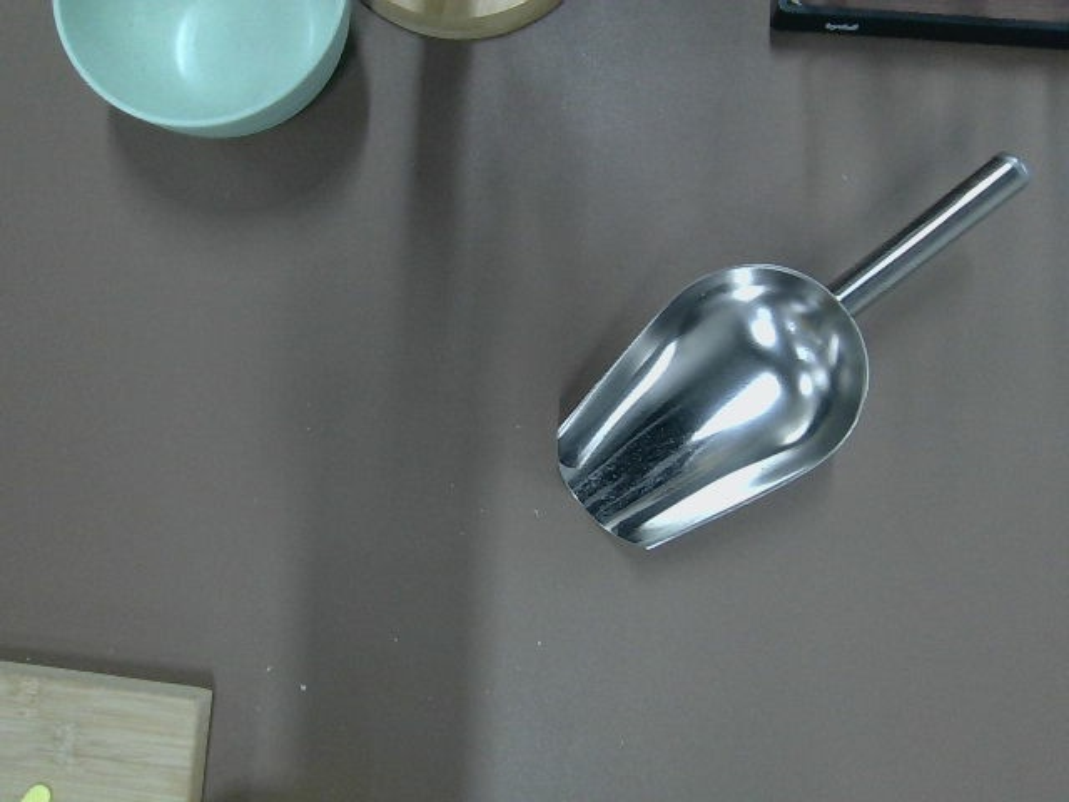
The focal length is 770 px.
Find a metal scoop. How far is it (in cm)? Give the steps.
Location: (740, 388)
Opposite edges: (765, 264), (849, 431)
Apparent size = sqrt((849 - 765)^2 + (431 - 264)^2) = 187 px
True size: about 8.3 cm
Depth = focal length * true size / apparent size = 770 * 8.3 / 187 = 34.2 cm
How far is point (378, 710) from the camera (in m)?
0.38
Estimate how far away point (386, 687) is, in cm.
37.9
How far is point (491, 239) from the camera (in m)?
0.39
